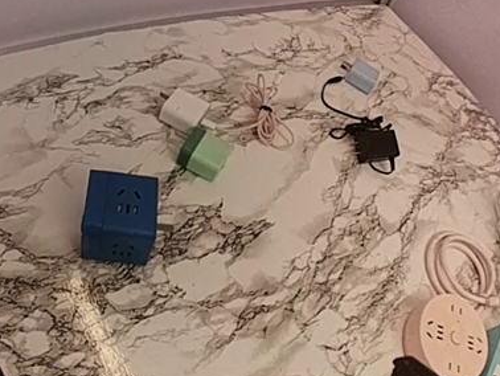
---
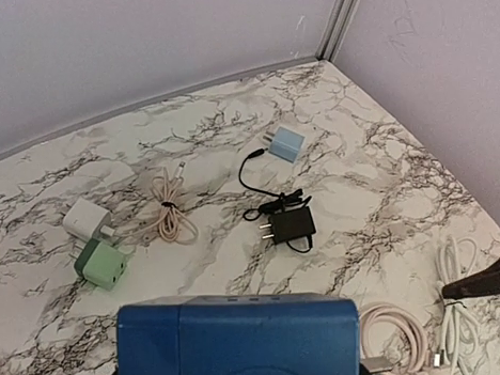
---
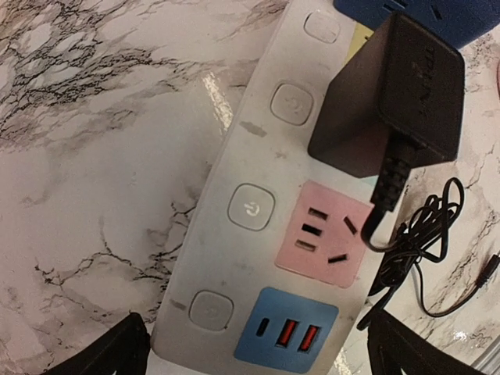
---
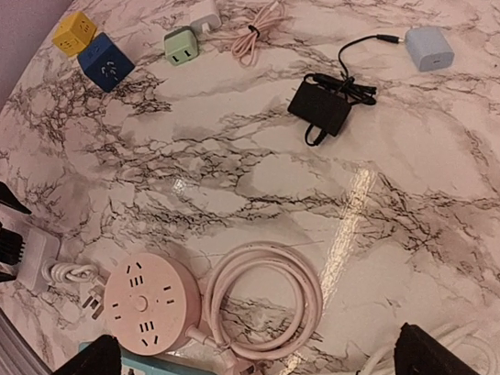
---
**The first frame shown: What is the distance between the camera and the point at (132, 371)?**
33.2cm

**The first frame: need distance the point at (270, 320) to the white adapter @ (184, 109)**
23.5cm

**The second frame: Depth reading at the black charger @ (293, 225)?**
42.5cm

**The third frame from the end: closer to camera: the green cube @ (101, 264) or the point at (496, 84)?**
the green cube @ (101, 264)

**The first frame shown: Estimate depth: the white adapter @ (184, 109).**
46.9cm

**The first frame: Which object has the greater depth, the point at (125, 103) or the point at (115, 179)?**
the point at (125, 103)

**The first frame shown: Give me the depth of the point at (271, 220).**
46.0cm

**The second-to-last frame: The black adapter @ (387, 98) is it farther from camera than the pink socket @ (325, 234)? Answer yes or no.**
no

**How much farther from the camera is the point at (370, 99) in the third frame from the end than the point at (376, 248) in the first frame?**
20.6cm

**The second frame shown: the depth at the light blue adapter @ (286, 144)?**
51.6cm

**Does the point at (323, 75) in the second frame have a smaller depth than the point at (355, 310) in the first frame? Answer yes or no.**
no

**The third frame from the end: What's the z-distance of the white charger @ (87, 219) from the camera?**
37.7cm

